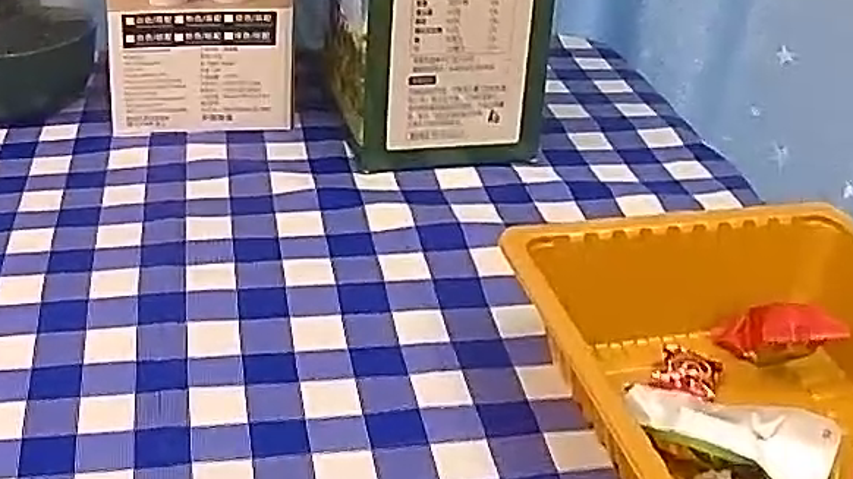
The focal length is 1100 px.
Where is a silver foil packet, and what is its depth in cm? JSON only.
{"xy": [770, 450], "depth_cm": 49.2}
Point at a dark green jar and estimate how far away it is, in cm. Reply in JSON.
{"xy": [10, 10], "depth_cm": 70.4}
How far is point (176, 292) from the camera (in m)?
0.573
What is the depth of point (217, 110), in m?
0.733
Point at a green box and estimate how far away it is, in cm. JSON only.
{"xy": [436, 10], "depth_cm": 66.3}
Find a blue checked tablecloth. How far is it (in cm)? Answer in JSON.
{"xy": [10, 435], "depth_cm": 46.8}
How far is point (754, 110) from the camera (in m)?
1.092
